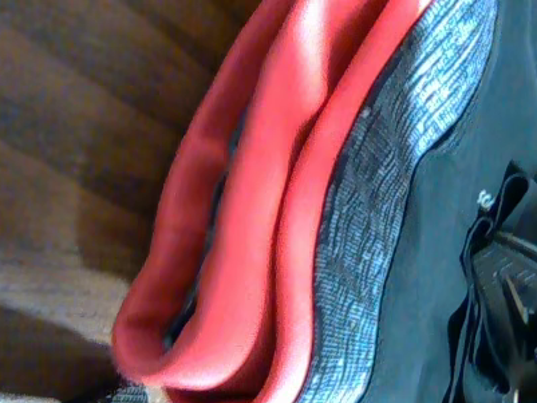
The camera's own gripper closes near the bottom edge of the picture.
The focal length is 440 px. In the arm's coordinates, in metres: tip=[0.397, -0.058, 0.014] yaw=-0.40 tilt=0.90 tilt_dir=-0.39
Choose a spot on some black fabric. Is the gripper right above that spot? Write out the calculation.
Black fabric: at (501, 134)
Where the gripper would land: (326, 393)
Gap right in the picture ≈ 0.176 m
Gap up in the picture ≈ 0.025 m
Picture right, in the arm's axes = (cos(yaw), sin(yaw)) = (cos(-0.40), sin(-0.40)) = (0.921, -0.389)
Picture up, in the arm's axes = (-sin(yaw), cos(yaw)) = (0.389, 0.921)
Move = gap right × picture right + gap up × picture up = 0.176 × (0.921, -0.389) + 0.025 × (0.389, 0.921) = (0.172, -0.045) m
Target = tip + move = (0.397, -0.058) + (0.172, -0.045) = (0.569, -0.103) m
Distance to move = √(0.172² + (-0.045)²) = 0.178 m
Lined up (within 0.02 m)? 0.178 ≥ 0.02, so no
